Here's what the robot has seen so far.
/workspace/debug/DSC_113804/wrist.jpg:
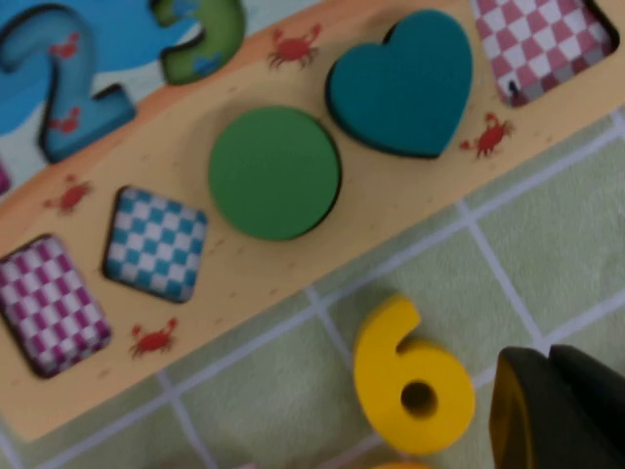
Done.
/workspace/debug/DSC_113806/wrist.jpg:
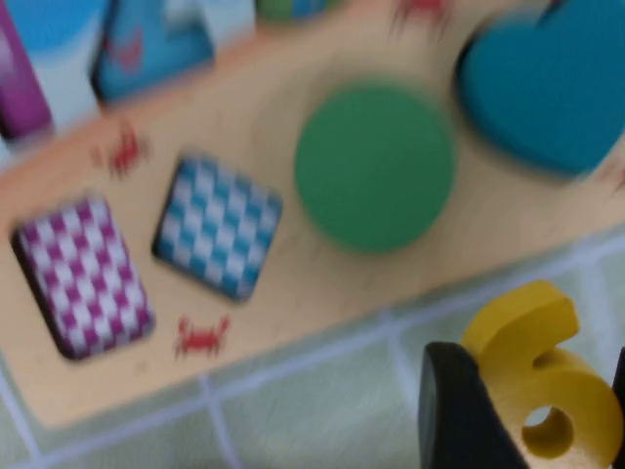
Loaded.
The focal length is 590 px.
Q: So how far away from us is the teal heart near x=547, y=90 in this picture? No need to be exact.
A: I'd say 12 cm.
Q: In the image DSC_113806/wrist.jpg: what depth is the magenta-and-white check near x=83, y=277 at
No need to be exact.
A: I'd say 14 cm.
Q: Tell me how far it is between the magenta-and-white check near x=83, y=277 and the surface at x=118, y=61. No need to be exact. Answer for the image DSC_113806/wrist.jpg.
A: Roughly 5 cm.
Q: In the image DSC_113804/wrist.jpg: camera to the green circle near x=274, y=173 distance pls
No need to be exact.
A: It's roughly 15 cm from the lens.
